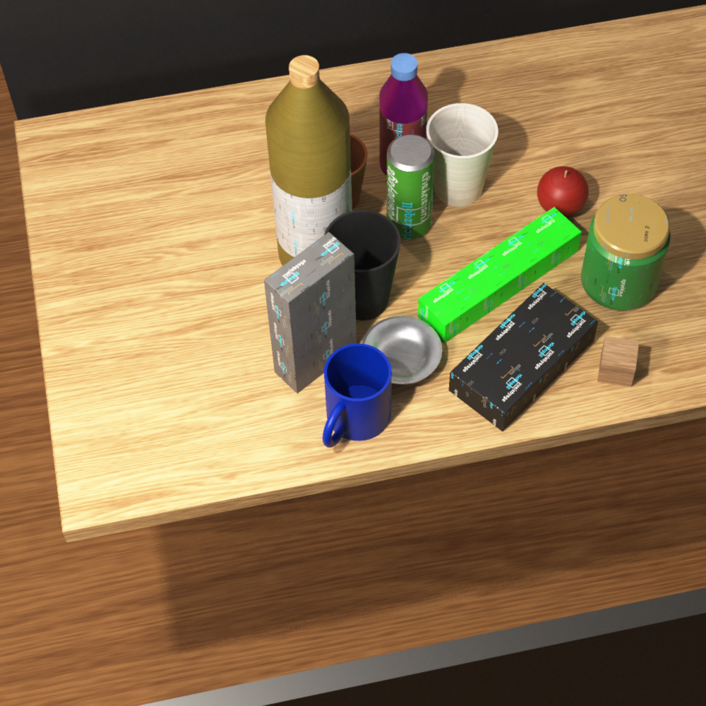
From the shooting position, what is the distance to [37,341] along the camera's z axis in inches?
108.52

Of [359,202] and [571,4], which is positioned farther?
[571,4]

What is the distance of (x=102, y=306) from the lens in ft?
5.656

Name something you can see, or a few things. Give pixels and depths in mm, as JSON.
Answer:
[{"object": "can", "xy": [410, 185], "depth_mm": 1676}, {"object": "mug", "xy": [356, 382], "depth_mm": 1651}]

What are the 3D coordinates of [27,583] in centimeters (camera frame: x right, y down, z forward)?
(-54.3, 38.4, 249.9)

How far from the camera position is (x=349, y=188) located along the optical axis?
164.1 centimetres

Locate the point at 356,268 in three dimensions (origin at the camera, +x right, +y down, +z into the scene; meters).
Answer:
(0.004, -0.097, 1.719)

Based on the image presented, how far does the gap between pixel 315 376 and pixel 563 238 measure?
0.328m

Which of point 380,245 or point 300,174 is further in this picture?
point 380,245

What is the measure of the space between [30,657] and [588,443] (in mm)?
1011

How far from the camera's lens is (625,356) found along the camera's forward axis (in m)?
1.632

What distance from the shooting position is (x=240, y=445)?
162.3 cm

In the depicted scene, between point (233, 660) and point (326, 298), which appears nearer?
point (326, 298)

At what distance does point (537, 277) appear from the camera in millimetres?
1729

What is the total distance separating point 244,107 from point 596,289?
0.510m

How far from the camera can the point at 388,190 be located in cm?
171.0

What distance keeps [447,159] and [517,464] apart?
1.002m

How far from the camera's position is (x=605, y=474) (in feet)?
8.496
